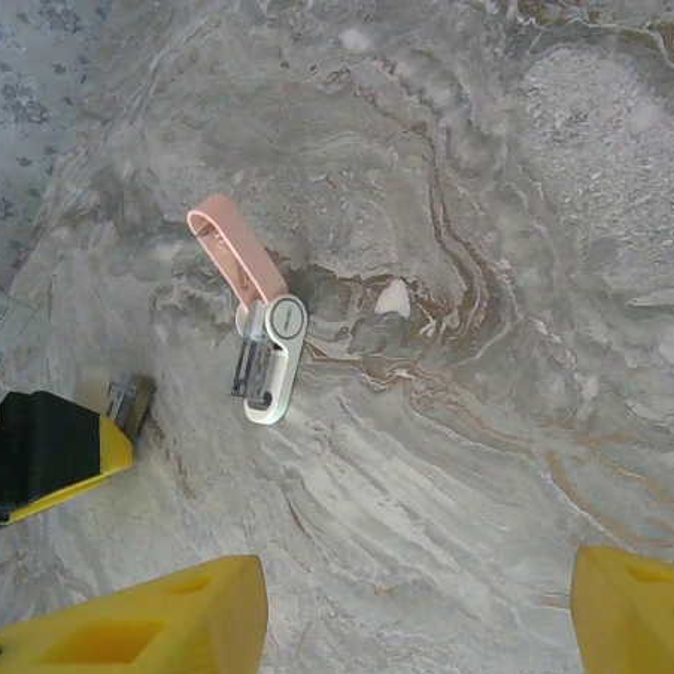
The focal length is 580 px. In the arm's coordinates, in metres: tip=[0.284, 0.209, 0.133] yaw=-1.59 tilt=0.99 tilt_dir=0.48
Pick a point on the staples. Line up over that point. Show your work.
Staples: at (127, 404)
Where the gripper would land: (641, 581)
Error right in the picture ~ -0.307 m
Error up in the picture ~ 0.117 m
Picture right, in the arm's axes = (cos(yaw), sin(yaw)) = (cos(-1.59), sin(-1.59)) = (-0.019, -1.000)
Picture up, in the arm's axes = (-sin(yaw), cos(yaw)) = (1.000, -0.019)
Move = error right * picture right + error up * picture up = -0.307 * (-0.019, -1.000) + 0.117 * (1.000, -0.019) = (0.123, 0.305) m
Goal = tip + move = (0.284, 0.209) + (0.123, 0.305) = (0.407, 0.514) m
Length of the move = sqrt(0.123**2 + 0.305**2) = 0.329 m
Lined up already (within 0.02 m)? 0.329 >= 0.02, so no
